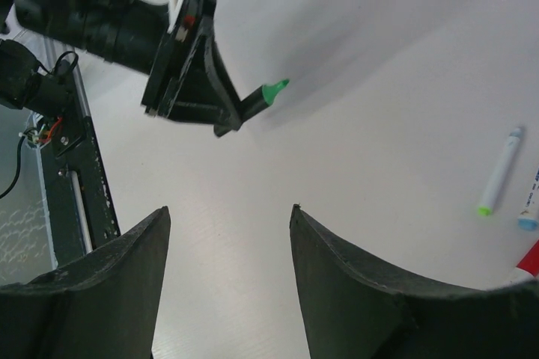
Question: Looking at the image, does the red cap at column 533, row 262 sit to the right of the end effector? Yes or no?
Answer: yes

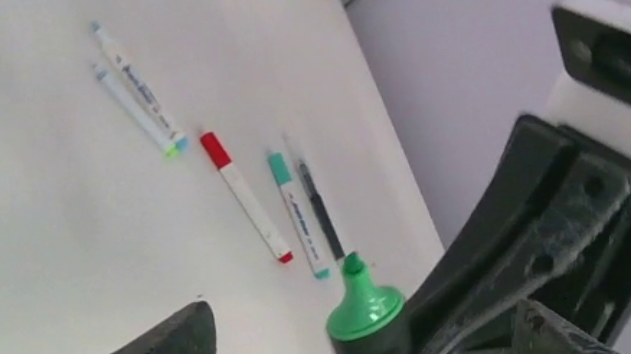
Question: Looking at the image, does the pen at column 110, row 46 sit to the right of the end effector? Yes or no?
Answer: no

